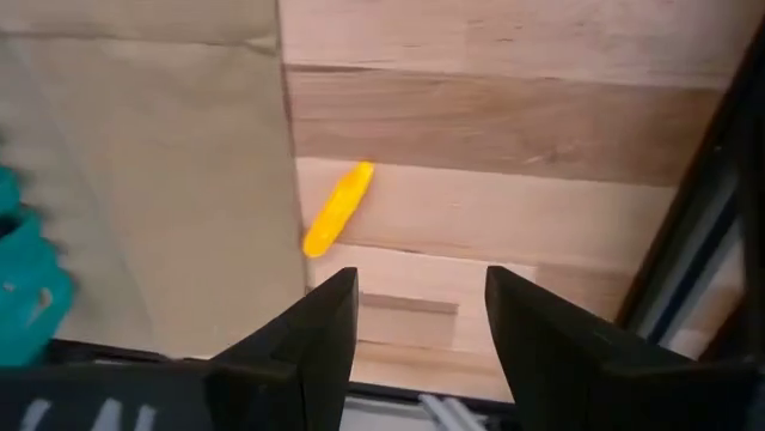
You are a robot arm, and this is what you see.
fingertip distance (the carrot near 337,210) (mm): 98
